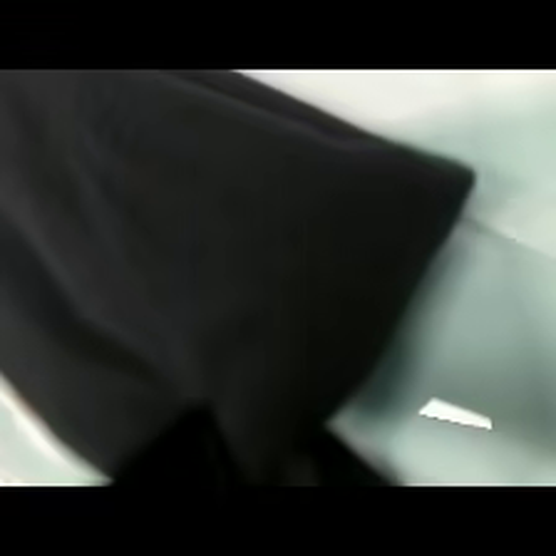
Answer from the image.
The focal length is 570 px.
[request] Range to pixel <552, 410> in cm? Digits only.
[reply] 14
